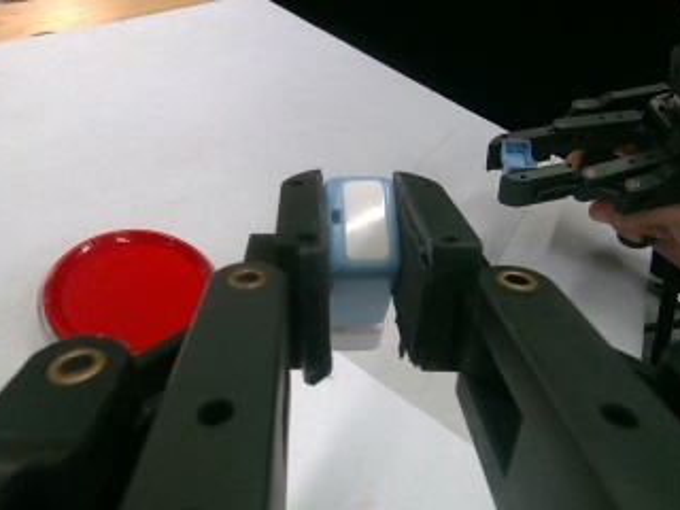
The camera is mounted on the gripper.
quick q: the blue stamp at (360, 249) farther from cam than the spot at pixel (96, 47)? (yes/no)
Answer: No.
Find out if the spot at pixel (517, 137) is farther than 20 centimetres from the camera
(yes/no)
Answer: Yes.
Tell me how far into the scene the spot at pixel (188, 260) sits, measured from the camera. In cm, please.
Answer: Roughly 23.1 centimetres from the viewpoint.
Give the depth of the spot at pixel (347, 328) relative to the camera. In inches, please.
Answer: It's about 4.6 inches away.
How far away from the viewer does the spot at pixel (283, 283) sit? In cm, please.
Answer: 7.8 centimetres or so.
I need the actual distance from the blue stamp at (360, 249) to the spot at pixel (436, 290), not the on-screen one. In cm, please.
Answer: My estimate is 2.1 centimetres.
